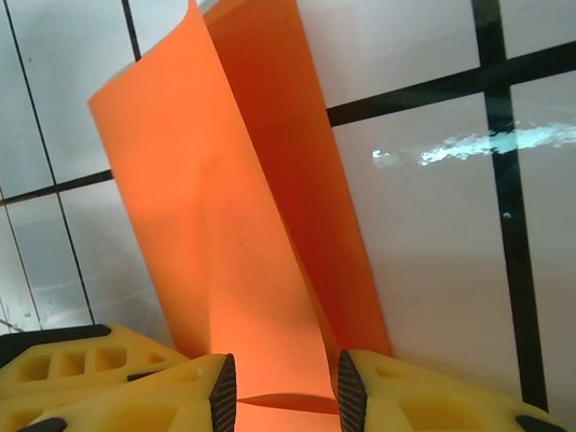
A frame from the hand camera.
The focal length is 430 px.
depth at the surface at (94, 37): 14.5 centimeters
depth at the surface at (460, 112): 7.2 centimeters
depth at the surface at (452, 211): 7.7 centimeters
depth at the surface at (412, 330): 8.9 centimeters
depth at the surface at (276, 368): 12.0 centimeters
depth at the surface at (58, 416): 6.4 centimeters
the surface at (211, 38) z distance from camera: 10.7 centimeters
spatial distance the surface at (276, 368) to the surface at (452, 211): 6.9 centimeters
